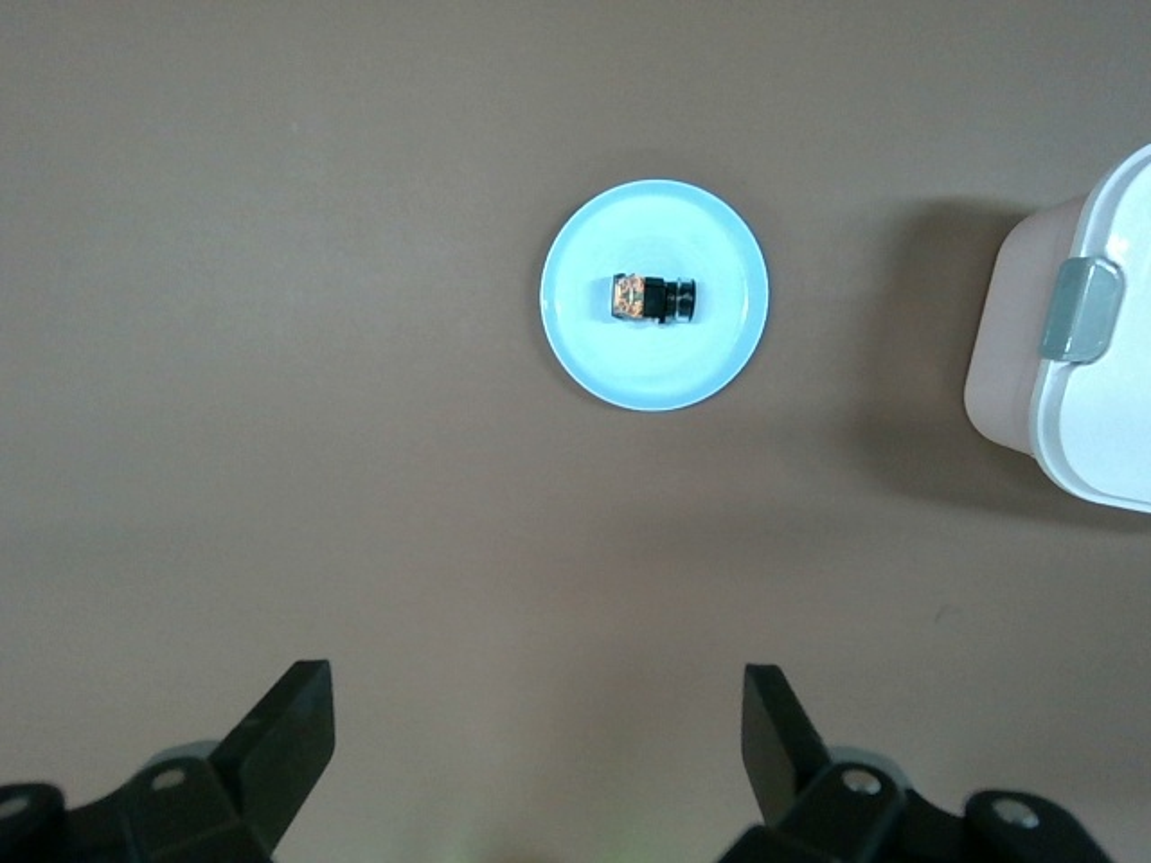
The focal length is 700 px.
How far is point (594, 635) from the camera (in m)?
0.634
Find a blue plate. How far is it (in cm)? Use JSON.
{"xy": [666, 229], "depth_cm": 57.2}
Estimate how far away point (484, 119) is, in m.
0.566
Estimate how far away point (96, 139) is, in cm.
56.5
